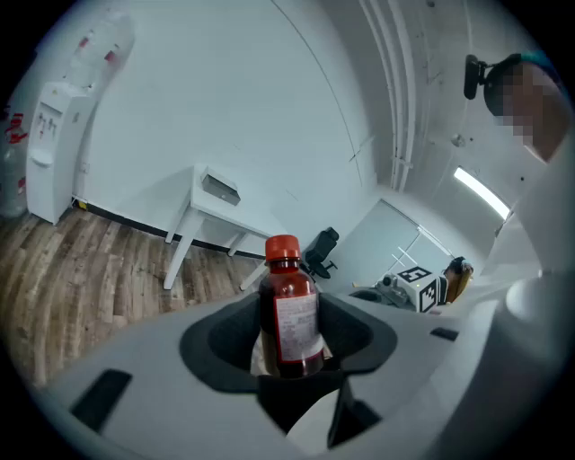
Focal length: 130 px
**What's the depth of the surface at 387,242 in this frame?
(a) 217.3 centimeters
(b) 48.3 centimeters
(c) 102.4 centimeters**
a

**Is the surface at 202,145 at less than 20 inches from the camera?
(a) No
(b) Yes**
a

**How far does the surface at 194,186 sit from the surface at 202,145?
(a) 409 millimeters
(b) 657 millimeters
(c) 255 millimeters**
a

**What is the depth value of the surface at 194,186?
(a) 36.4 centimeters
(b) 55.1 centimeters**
b

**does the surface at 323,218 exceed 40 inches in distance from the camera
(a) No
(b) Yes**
b

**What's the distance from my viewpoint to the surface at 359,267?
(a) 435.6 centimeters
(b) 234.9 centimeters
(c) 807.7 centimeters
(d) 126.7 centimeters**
b

